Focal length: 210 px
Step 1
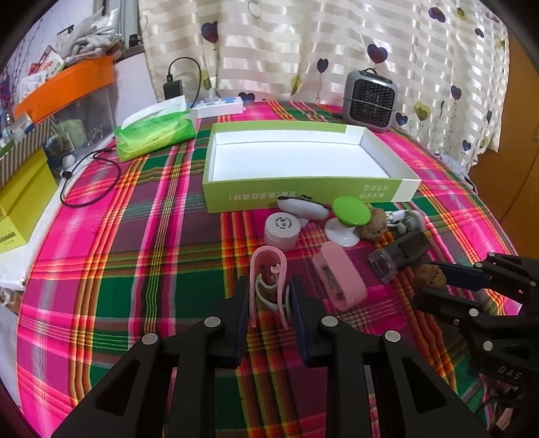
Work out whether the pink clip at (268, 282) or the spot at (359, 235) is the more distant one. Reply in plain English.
The spot at (359, 235) is further.
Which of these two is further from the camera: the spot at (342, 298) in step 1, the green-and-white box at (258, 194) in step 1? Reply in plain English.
My answer is the green-and-white box at (258, 194) in step 1.
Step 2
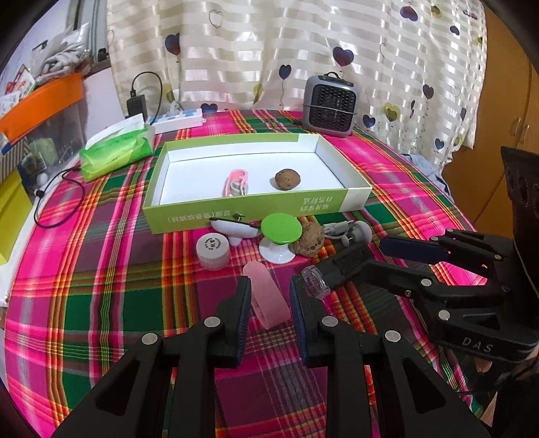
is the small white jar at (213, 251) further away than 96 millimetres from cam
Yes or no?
yes
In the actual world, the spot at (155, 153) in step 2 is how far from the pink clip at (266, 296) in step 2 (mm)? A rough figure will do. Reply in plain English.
Straight line: 311 millimetres.
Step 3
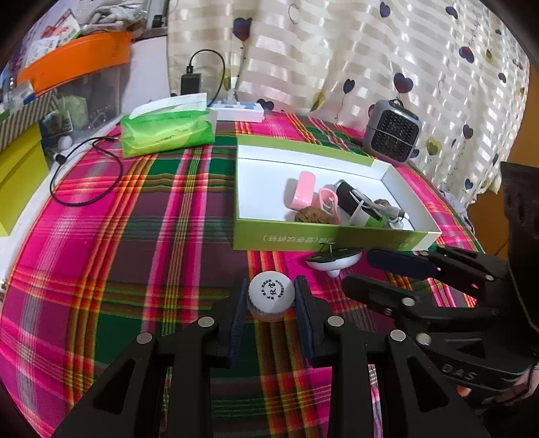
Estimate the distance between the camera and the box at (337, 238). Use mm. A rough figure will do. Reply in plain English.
It's about 164 millimetres away.
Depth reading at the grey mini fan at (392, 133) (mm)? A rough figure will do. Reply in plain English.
342 millimetres, roughly.
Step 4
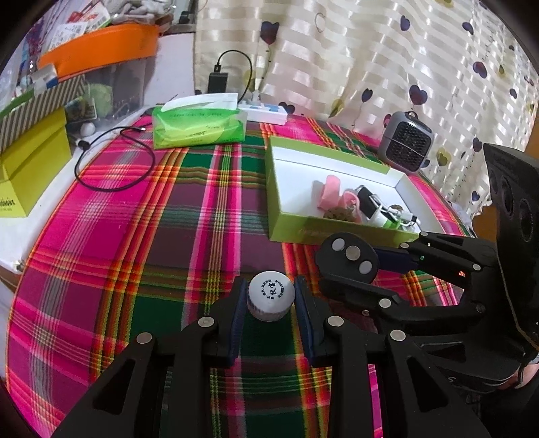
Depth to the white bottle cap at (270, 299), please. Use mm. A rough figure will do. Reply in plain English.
108 millimetres, roughly.
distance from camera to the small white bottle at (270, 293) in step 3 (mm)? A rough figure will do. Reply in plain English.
Roughly 110 millimetres.
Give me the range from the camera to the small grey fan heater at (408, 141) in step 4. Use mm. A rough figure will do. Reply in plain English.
Close to 349 millimetres.
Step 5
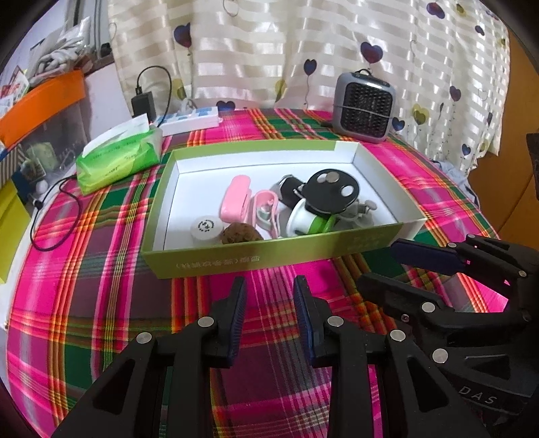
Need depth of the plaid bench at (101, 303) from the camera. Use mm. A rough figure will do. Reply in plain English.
I'd say 121 millimetres.
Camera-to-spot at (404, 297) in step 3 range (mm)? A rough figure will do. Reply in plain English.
I'd estimate 95 millimetres.
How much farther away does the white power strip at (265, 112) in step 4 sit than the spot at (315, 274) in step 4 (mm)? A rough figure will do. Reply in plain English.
207 millimetres, approximately.
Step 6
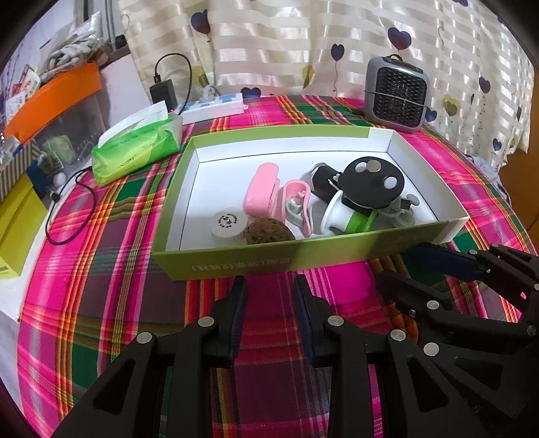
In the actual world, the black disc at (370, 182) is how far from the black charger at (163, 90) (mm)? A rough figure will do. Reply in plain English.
Best guess: 379 millimetres.
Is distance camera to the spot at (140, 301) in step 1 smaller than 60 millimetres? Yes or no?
no
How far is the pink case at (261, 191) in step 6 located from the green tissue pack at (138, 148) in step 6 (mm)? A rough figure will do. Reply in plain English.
roughly 195 millimetres
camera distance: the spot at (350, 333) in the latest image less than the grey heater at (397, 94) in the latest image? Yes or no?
yes
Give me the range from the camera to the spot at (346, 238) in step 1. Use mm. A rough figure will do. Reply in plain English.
Close to 169 millimetres.
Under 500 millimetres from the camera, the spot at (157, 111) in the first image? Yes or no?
yes
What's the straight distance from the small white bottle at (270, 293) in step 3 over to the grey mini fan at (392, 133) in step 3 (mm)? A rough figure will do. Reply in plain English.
The distance is about 416 millimetres.
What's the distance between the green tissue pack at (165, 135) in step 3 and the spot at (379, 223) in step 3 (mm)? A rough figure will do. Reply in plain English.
approx 278 millimetres
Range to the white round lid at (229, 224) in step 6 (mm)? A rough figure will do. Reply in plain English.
The camera is 137 millimetres from the white round lid at (229, 224) in step 6.
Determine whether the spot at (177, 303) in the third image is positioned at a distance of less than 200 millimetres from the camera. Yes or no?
yes
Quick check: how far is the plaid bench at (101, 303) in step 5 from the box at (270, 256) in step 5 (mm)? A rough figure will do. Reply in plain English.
Estimated: 147 millimetres.
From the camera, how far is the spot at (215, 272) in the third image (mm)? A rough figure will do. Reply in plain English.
146 millimetres.
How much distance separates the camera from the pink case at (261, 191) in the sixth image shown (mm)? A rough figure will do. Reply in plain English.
It's about 151 millimetres away.
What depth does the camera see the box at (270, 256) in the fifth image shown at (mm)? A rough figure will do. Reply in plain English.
I'd say 142 millimetres.
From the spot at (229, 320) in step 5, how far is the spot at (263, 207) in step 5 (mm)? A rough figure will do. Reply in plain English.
Around 116 millimetres.
